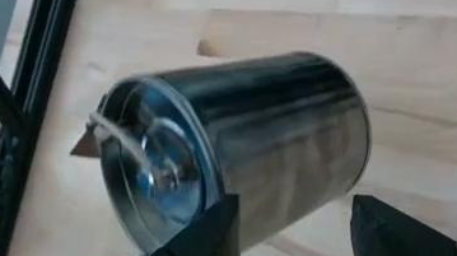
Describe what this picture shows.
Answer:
A shiny metal cylinder, with a light-coloured cord or rod at its recessed end, is near dark gripper fingers above a light wood-grain surface.
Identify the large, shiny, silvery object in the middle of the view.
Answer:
A metal can or canister
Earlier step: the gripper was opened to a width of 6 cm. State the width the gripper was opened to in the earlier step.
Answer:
The gripper was opened to 6 cm.
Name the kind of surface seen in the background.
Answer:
Light wood-grain surface
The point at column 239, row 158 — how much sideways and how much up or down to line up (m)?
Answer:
0.015 metres to the left, then 0.004 metres up.
